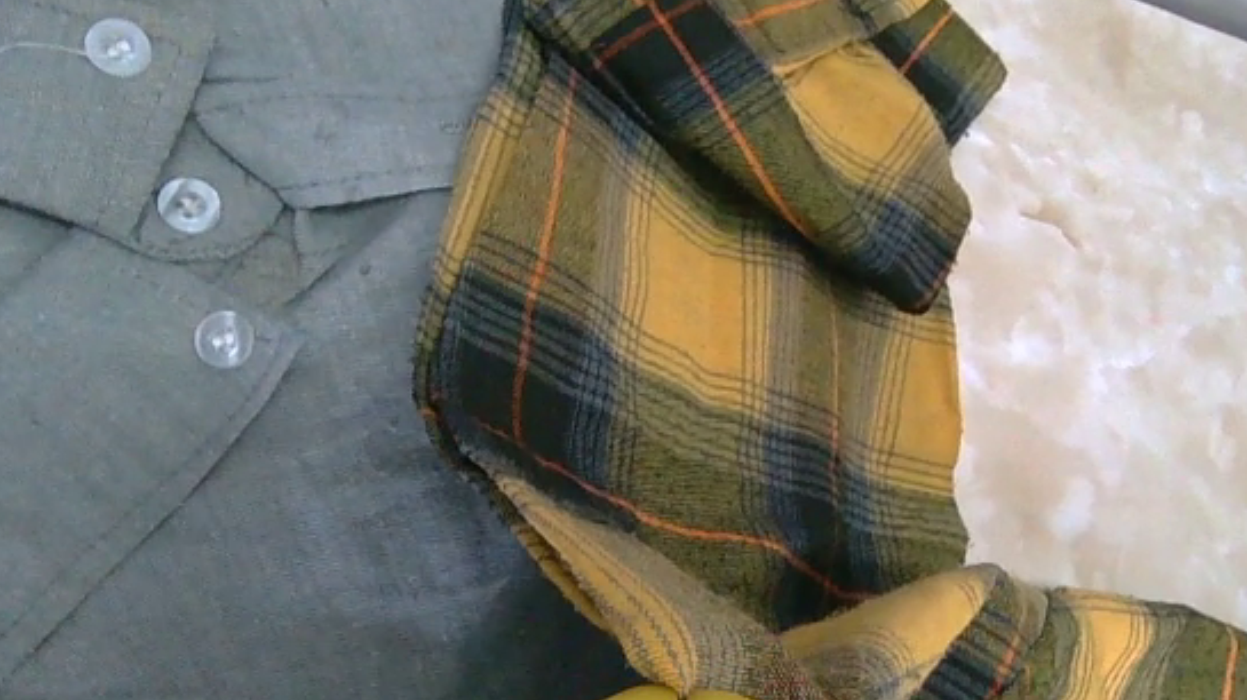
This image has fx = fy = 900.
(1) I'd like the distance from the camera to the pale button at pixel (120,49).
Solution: 17.7 centimeters
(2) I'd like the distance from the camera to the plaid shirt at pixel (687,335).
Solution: 22.5 centimeters
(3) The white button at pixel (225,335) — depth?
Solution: 18.0 centimeters
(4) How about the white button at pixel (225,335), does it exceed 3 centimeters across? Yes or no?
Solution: No
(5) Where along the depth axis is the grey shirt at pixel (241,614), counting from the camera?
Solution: 17.3 centimeters
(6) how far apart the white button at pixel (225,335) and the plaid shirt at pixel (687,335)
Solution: 10.4 centimeters
